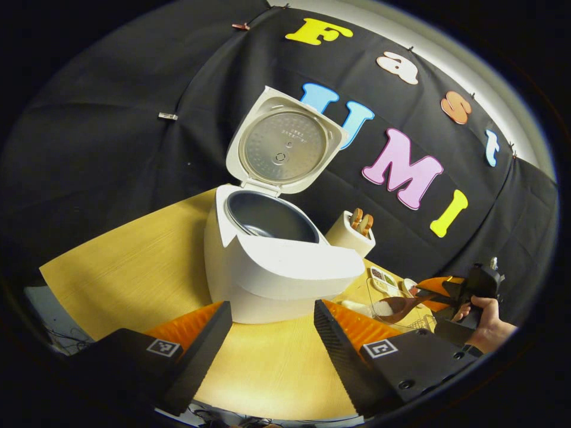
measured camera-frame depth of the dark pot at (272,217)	0.452 meters
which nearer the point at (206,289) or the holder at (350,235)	the point at (206,289)
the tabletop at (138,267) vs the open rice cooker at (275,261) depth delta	0.056 meters
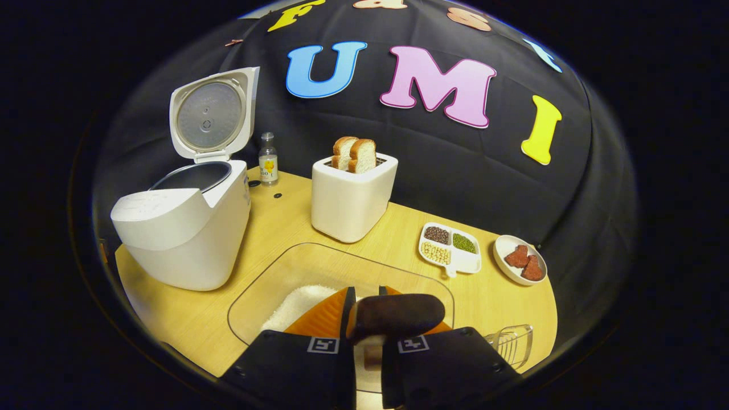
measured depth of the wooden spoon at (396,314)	0.062 meters
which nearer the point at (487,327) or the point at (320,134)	the point at (487,327)
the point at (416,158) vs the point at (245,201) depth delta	0.240 meters
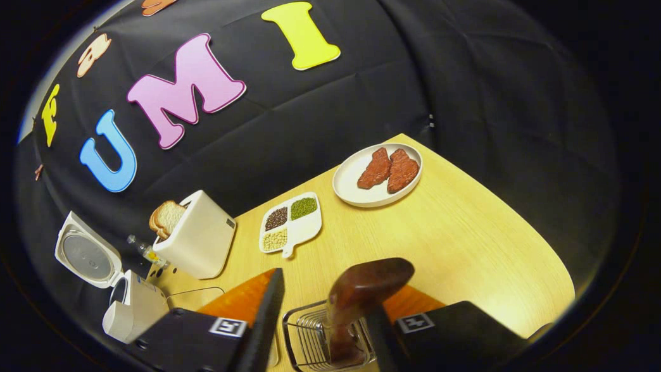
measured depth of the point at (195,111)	0.473 meters
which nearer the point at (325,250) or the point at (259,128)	the point at (325,250)
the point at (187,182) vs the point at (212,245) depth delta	0.163 meters
